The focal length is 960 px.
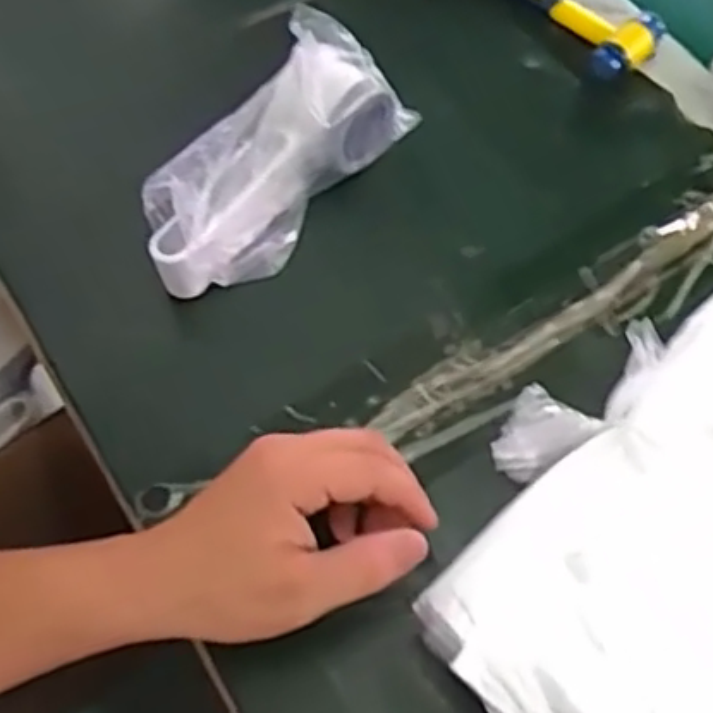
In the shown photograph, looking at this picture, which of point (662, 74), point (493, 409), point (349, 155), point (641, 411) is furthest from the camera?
point (662, 74)

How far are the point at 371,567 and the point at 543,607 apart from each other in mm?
73

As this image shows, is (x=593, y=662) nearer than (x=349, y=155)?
Yes

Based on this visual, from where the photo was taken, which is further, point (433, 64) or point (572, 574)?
point (433, 64)

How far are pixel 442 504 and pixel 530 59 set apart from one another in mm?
308

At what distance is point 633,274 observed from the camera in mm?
527

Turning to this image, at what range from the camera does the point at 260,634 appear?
41.0 centimetres

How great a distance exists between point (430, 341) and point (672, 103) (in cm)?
23.3

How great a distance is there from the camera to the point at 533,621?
40.2 cm

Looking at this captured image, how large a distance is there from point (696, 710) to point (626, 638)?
38 millimetres

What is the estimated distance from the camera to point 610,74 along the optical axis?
59.4 centimetres

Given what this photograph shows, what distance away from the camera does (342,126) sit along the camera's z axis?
532 millimetres

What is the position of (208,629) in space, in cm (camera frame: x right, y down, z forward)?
(-6.0, 11.2, 41.5)

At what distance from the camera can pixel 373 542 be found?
1.347ft

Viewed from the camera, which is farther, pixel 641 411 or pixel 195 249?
pixel 195 249

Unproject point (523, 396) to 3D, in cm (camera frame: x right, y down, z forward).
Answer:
(8.6, 2.0, 49.1)

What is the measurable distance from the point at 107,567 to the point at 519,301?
0.824 feet

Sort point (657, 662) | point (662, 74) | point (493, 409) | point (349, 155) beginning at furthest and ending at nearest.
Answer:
1. point (662, 74)
2. point (349, 155)
3. point (493, 409)
4. point (657, 662)

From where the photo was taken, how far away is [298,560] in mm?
406

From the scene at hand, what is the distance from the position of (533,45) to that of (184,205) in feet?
0.889

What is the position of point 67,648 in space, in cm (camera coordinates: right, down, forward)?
(-12.1, 12.2, 43.1)

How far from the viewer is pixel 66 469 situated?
646mm

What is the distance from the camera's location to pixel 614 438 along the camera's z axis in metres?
0.434
